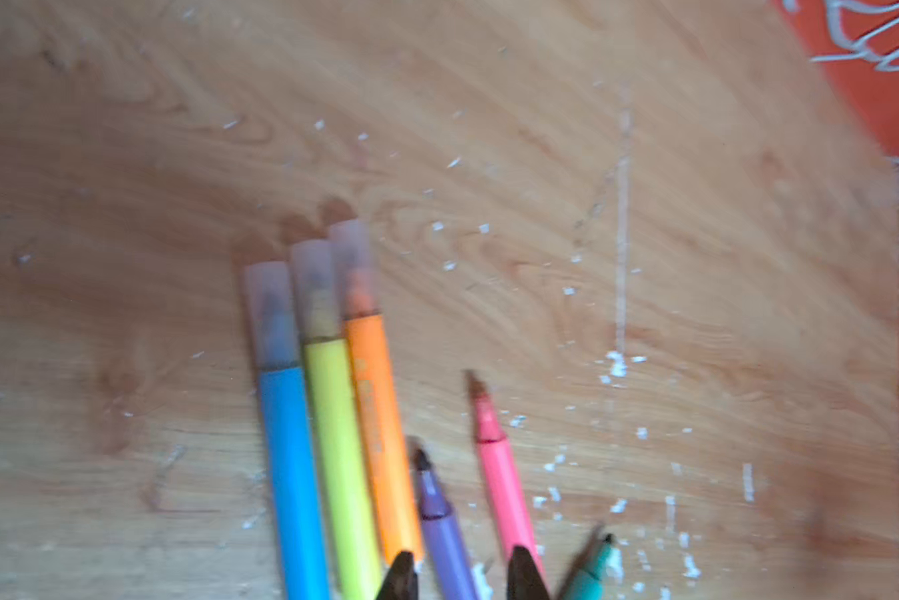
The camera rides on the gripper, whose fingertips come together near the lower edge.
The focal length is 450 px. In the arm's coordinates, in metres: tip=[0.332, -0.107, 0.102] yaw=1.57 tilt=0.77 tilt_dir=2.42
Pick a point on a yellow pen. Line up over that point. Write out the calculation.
Yellow pen: at (325, 355)
Spot straight below the gripper: (323, 481)
Error right in the picture ≈ 0.000 m
Error up in the picture ≈ 0.044 m
Picture right, in the arm's axes = (cos(yaw), sin(yaw)) = (cos(1.57), sin(1.57)) = (0.001, 1.000)
Picture up, in the arm's axes = (-sin(yaw), cos(yaw)) = (-1.000, 0.001)
Move = error right × picture right + error up × picture up = 0.000 × (0.001, 1.000) + 0.044 × (-1.000, 0.001) = (-0.044, 0.000) m
Goal = tip + move = (0.332, -0.107) + (-0.044, 0.000) = (0.288, -0.107) m
Distance to move = √((-0.044)² + 0.000²) = 0.044 m
Lined up already (within 0.02 m)? 0.044 ≥ 0.02, so no
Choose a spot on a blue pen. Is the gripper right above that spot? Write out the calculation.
Blue pen: at (281, 386)
Spot straight below the gripper: (323, 481)
Error right in the picture ≈ -0.017 m
Error up in the picture ≈ 0.034 m
Picture right, in the arm's axes = (cos(yaw), sin(yaw)) = (cos(1.57), sin(1.57)) = (0.001, 1.000)
Picture up, in the arm's axes = (-sin(yaw), cos(yaw)) = (-1.000, 0.001)
Move = error right × picture right + error up × picture up = -0.017 × (0.001, 1.000) + 0.034 × (-1.000, 0.001) = (-0.034, -0.017) m
Goal = tip + move = (0.332, -0.107) + (-0.034, -0.017) = (0.298, -0.124) m
Distance to move = √((-0.034)² + (-0.017)²) = 0.038 m
Lined up (within 0.02 m)? 0.038 ≥ 0.02, so no
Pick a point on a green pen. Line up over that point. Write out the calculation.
Green pen: at (583, 594)
Spot straight below the gripper: (323, 481)
Error right in the picture ≈ 0.137 m
Error up in the picture ≈ -0.071 m
Picture right, in the arm's axes = (cos(yaw), sin(yaw)) = (cos(1.57), sin(1.57)) = (0.001, 1.000)
Picture up, in the arm's axes = (-sin(yaw), cos(yaw)) = (-1.000, 0.001)
Move = error right × picture right + error up × picture up = 0.137 × (0.001, 1.000) + (-0.071) × (-1.000, 0.001) = (0.071, 0.137) m
Goal = tip + move = (0.332, -0.107) + (0.071, 0.137) = (0.403, 0.030) m
Distance to move = √(0.071² + 0.137²) = 0.154 m
Lined up already (within 0.02 m)? 0.154 ≥ 0.02, so no
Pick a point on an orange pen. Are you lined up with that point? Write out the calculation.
Orange pen: at (352, 250)
Spot straight below the gripper: (323, 481)
Error right in the picture ≈ 0.010 m
Error up in the picture ≈ 0.083 m
Picture right, in the arm's axes = (cos(yaw), sin(yaw)) = (cos(1.57), sin(1.57)) = (0.001, 1.000)
Picture up, in the arm's axes = (-sin(yaw), cos(yaw)) = (-1.000, 0.001)
Move = error right × picture right + error up × picture up = 0.010 × (0.001, 1.000) + 0.083 × (-1.000, 0.001) = (-0.083, 0.010) m
Goal = tip + move = (0.332, -0.107) + (-0.083, 0.010) = (0.249, -0.097) m
Distance to move = √((-0.083)² + 0.010²) = 0.084 m
Lined up (within 0.02 m)? 0.084 ≥ 0.02, so no
